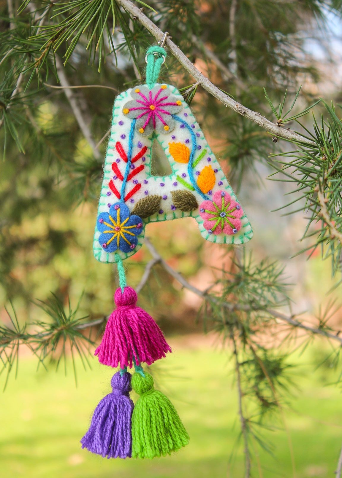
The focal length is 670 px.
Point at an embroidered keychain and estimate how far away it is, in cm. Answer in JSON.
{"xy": [126, 238], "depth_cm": 35.3}
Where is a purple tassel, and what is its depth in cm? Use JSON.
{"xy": [112, 421], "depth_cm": 34.1}
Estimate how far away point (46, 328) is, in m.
0.401
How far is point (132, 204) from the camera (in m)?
0.357
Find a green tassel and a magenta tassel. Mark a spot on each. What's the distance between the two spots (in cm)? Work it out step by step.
Green tassel: at (154, 422), depth ≈ 33.5 cm
Magenta tassel: at (130, 334), depth ≈ 33.9 cm
Difference in the image plane ≈ 4.5 cm
Depth difference = 33.9 − 33.5 = 0.4 cm
Total distance = √(difference in the image plane² + depth difference²) = √(4.5² + 0.4²) = 4.5 cm
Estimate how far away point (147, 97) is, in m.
0.358
